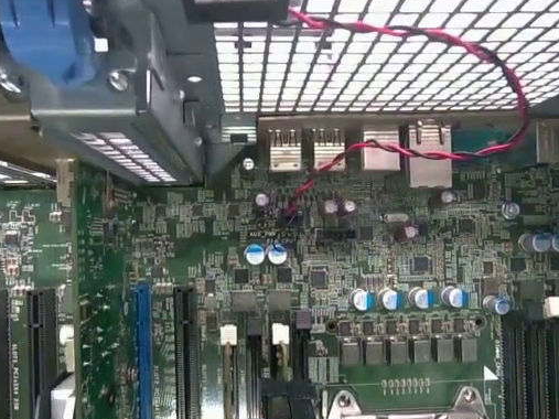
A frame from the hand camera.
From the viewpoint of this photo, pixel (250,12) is 0.06 m away.
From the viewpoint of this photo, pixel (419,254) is 0.20 m away.
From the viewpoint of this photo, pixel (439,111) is 0.16 m away.
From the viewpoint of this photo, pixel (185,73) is 0.12 m away.
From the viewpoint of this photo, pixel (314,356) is 0.19 m away.
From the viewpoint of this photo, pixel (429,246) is 0.20 m away.
